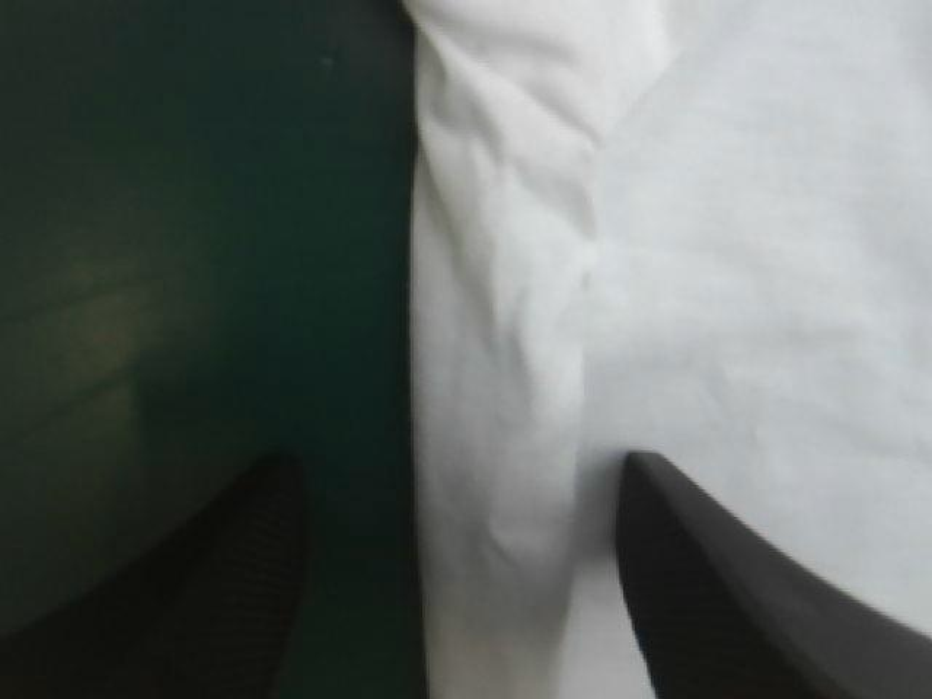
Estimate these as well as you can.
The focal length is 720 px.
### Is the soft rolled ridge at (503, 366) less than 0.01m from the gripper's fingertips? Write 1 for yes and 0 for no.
0

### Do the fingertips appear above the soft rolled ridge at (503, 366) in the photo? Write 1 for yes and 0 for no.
0

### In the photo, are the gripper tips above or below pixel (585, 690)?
above

